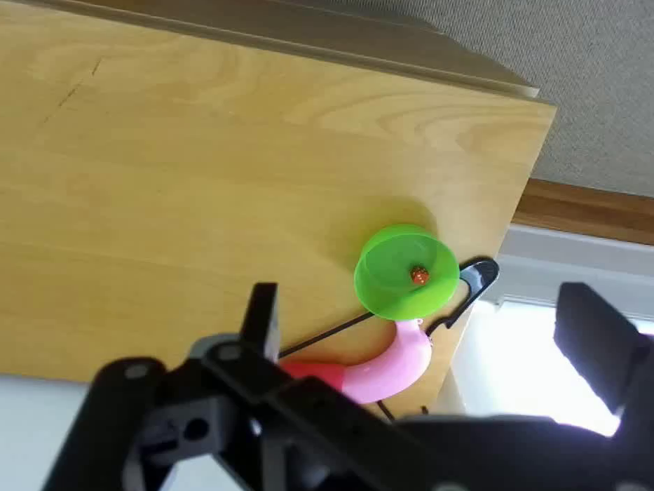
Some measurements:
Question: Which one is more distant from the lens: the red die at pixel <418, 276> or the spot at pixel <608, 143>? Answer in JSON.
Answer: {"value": "spot at pixel <608, 143>"}

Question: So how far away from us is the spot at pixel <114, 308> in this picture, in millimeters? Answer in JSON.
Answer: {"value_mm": 655}

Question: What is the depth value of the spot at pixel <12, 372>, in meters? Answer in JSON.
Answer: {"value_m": 0.697}

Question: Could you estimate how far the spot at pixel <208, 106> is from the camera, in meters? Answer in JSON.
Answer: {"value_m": 0.532}

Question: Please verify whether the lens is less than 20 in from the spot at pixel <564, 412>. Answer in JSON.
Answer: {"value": false}

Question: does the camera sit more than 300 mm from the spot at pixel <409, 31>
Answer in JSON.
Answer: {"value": true}

